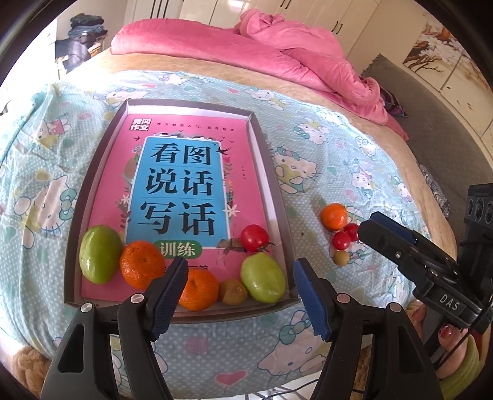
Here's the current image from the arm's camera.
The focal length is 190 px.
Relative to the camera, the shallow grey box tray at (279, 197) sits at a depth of 22.4 cm.
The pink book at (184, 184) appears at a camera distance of 22.0 cm.
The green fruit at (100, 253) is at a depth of 12.1 cm.
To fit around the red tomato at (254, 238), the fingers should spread 2.9 cm.
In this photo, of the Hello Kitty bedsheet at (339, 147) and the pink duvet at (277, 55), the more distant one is the pink duvet.
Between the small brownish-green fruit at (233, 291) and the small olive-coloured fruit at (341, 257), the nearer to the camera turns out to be the small brownish-green fruit.
